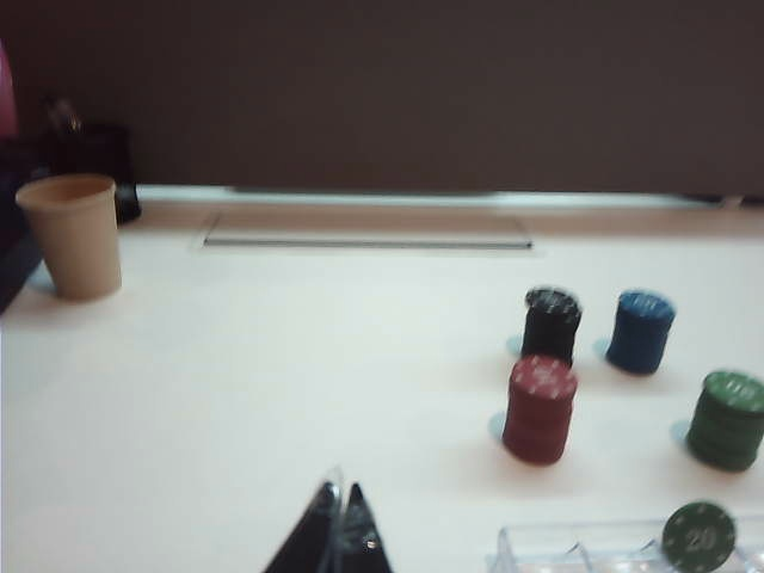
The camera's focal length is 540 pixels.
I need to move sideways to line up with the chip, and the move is 16 centimetres to the right.
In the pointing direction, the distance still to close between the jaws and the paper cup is 35 centimetres.
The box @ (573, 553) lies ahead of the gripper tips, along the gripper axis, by 12 centimetres.
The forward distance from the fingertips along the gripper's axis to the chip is 11 centimetres.
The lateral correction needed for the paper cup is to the left.
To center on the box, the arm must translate right.
